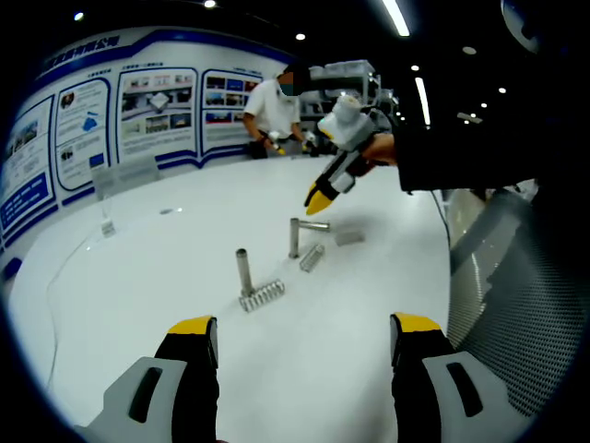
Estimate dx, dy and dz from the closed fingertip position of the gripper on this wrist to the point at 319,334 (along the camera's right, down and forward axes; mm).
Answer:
(15, 44, 50)

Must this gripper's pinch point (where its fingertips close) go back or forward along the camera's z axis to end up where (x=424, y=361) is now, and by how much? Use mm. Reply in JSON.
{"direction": "back", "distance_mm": 60}

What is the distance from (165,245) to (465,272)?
0.521 m

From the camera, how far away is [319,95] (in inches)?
125.25

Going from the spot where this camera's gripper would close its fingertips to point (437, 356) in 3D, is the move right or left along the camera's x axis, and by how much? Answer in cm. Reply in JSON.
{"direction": "right", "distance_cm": 5.7}

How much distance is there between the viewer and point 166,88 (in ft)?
4.322

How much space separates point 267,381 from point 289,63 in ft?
12.382

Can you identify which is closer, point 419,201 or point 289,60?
point 419,201

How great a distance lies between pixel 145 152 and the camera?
146.1 cm

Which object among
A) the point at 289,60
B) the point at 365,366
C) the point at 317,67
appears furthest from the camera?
the point at 289,60

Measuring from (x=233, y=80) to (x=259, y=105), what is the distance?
4.297ft

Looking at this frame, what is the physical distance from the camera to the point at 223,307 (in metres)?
0.189

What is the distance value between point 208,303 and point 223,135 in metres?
2.507

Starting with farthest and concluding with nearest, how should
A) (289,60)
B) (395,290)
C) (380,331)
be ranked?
1. (289,60)
2. (395,290)
3. (380,331)

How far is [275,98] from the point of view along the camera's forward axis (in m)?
1.283

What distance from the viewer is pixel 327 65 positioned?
1.998m

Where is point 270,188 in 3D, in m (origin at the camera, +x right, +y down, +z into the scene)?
(-0.094, -0.121, 0.608)

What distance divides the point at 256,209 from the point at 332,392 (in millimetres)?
393

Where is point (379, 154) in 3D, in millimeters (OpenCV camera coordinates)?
(123, -112, 272)

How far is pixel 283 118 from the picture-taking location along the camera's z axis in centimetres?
140.8

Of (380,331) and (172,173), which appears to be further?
(172,173)

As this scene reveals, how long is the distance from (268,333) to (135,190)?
952 millimetres

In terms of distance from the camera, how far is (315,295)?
213mm

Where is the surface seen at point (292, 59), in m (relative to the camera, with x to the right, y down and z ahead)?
(-0.131, -2.916, 2.487)

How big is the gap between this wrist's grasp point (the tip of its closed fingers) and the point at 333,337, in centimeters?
7.1

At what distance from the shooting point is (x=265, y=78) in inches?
89.71
